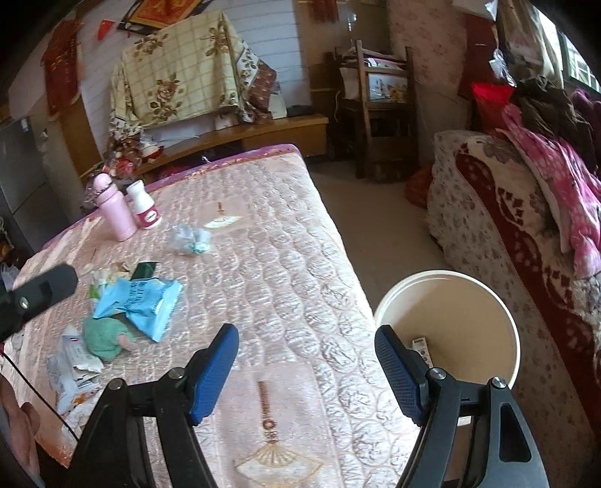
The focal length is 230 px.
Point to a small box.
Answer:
(422, 347)

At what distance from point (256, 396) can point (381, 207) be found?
3.775ft

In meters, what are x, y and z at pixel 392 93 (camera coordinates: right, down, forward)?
(0.522, -1.012, 1.015)

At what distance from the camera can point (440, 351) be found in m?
0.439

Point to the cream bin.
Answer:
(450,319)

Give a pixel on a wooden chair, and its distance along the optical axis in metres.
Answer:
(382, 109), 1.074 metres

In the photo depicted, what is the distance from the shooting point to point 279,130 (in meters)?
1.229

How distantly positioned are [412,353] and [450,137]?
2.669 ft

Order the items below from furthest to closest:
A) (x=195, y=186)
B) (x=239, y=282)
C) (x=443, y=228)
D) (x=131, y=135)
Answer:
1. (x=131, y=135)
2. (x=443, y=228)
3. (x=195, y=186)
4. (x=239, y=282)

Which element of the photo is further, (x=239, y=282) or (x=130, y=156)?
(x=130, y=156)

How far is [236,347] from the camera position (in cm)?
10.7

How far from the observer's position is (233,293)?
10.80 inches

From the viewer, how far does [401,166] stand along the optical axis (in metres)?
1.254

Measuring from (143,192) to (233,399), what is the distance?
0.441 m

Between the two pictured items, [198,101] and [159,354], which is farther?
[198,101]

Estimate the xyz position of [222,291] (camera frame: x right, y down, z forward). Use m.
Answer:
(-0.104, 0.035, 0.280)

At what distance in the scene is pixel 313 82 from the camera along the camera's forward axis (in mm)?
1269

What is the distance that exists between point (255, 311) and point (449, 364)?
45.6 cm

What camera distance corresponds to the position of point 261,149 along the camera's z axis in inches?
27.06

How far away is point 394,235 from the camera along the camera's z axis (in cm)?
98.6

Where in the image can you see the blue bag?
[138,300]
